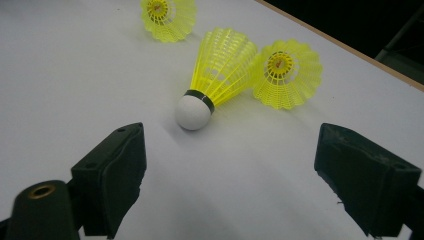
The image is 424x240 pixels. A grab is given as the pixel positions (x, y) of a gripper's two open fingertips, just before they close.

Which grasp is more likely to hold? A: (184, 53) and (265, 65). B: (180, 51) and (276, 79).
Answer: B

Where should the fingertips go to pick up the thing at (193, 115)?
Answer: [[180, 49], [275, 85]]

